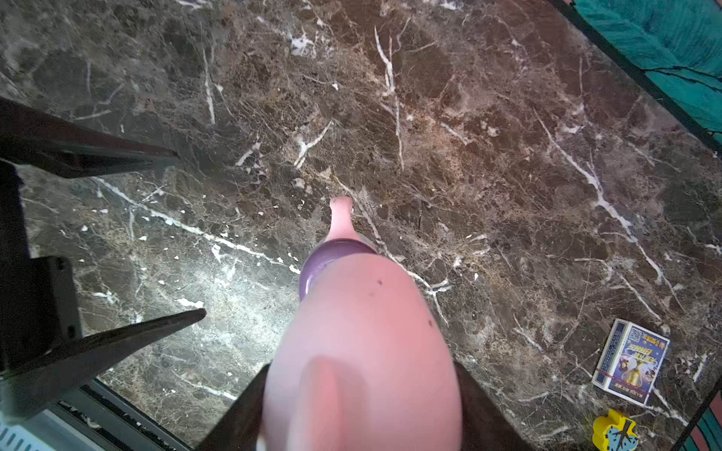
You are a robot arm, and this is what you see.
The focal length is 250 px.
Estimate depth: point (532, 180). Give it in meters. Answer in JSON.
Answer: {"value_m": 0.332}
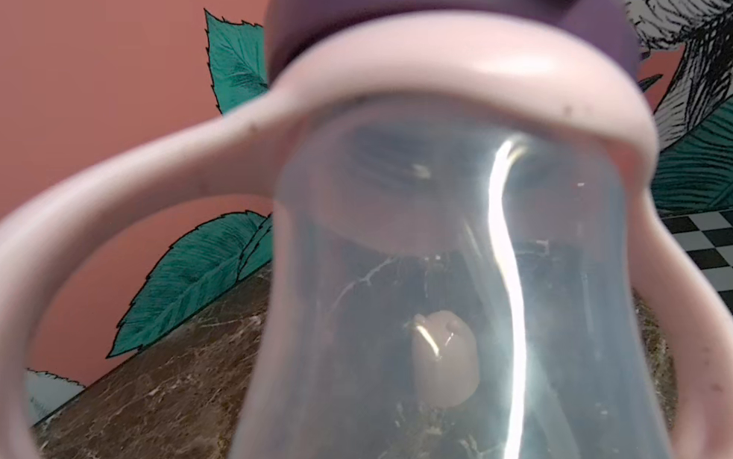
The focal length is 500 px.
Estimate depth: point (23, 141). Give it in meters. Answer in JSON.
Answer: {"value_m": 0.518}
